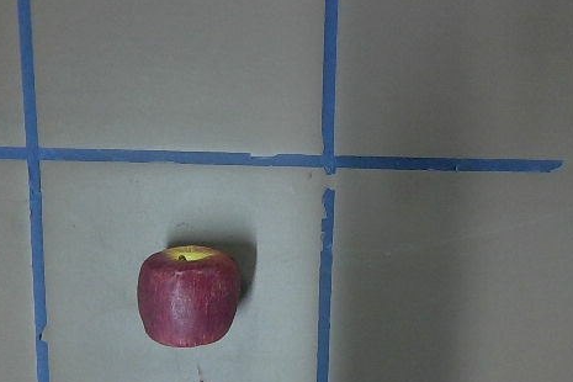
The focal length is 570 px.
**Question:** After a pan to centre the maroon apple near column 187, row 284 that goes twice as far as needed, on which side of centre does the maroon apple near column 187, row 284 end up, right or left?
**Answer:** Right.

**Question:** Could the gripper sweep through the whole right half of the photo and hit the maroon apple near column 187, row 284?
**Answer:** No.

